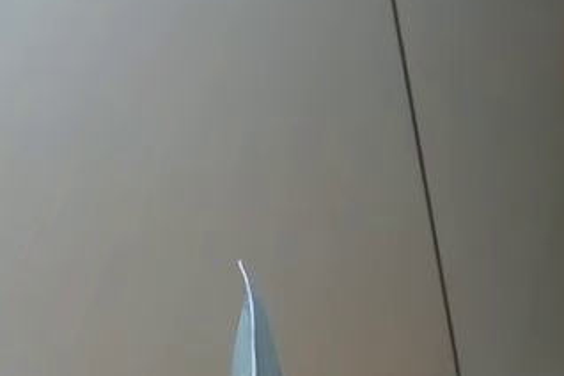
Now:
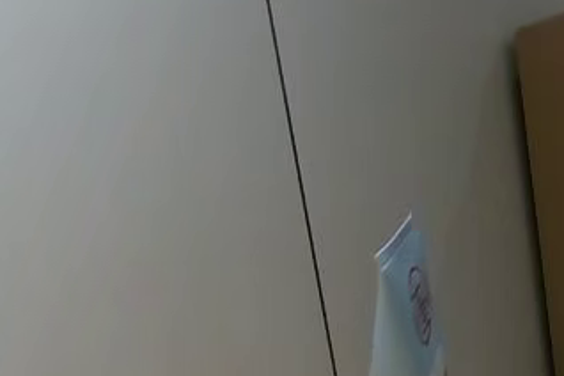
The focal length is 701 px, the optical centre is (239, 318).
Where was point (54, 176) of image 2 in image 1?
[168, 99]
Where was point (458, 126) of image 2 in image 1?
out of view
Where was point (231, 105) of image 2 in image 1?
[340, 22]
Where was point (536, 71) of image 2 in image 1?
out of view
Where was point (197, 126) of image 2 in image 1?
[306, 45]
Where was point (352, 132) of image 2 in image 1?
[463, 48]
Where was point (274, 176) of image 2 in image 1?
[383, 97]
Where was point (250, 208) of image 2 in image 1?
[360, 130]
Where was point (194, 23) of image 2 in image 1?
out of view
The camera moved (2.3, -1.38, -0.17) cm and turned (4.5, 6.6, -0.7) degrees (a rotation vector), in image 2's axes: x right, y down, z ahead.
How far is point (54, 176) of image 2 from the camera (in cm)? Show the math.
Same point in image 1: (168, 99)
Lens distortion: small
Corrected for the turn = (168, 99) rotated by (-4.5, -6.6, 0.7) degrees = (90, 153)
Shift in x = 90 - 54 = 36 px
Pixels from centre = 90 - 239 = -149 px
Depth = (focal length × move right - pixels from centre × move ahead) / shift = (701 × 2.3 - (-149) × (-0.17)) / 36 = (1612.3 - 25.33) / 36 = 1586.97 / 36 = 44.1 cm
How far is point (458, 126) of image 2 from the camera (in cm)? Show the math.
Same point in image 1: out of view, so can't triangulate
Estimated depth ≈ 80.0 cm
